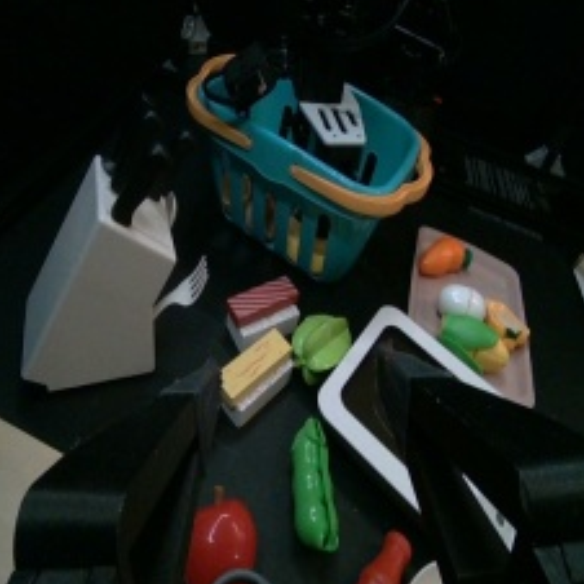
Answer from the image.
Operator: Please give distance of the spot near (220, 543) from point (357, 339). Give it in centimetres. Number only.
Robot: 17.7
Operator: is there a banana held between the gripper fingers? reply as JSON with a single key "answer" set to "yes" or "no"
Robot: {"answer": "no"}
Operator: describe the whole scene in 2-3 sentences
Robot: A dark tabletop holds toy food, including a red apple, a green pea pod and a green star-shaped fruit, along with a white-rimmed tray and a pinkish tray of more toy food. Behind them are a teal basket with kitchen utensils in it and a pale knife block with black handles. Dark gripper fingers reach in from the bottom of the view.
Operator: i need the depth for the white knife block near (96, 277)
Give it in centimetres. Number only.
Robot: 27.0
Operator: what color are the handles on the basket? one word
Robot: Orange
